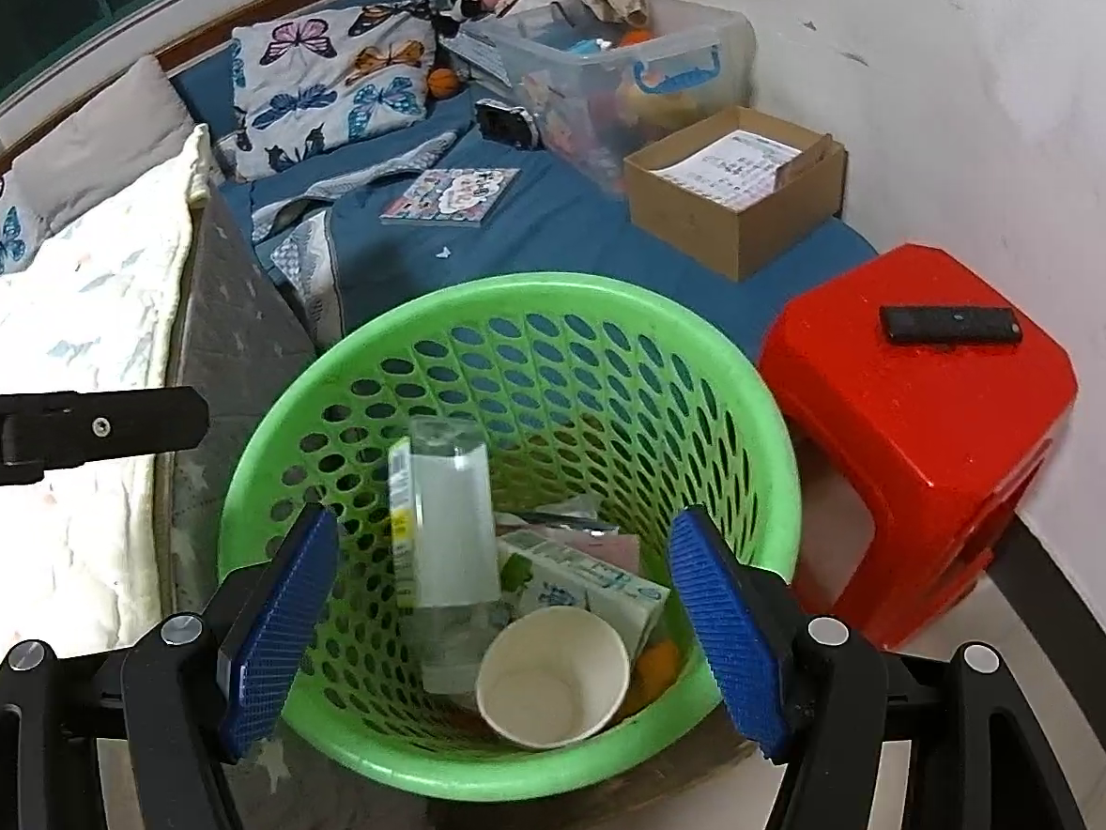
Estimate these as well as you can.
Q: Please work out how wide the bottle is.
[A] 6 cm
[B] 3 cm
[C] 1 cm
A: [A] 6 cm
